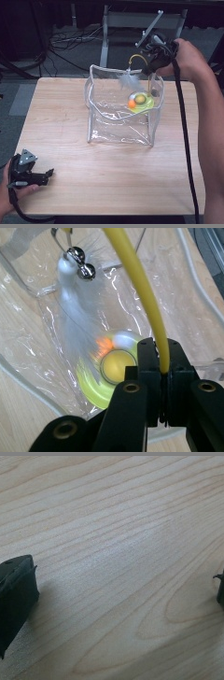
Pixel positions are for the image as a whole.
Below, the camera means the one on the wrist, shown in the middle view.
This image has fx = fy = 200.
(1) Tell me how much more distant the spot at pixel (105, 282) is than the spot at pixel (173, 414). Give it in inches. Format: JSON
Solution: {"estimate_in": 12.4}
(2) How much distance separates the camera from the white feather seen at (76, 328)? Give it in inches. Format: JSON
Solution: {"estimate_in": 15.0}
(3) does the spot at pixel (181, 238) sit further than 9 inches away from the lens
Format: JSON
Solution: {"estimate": true}
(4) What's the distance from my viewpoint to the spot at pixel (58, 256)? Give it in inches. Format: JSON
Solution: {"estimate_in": 15.5}
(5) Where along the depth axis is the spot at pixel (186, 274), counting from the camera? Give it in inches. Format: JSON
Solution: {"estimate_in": 16.3}
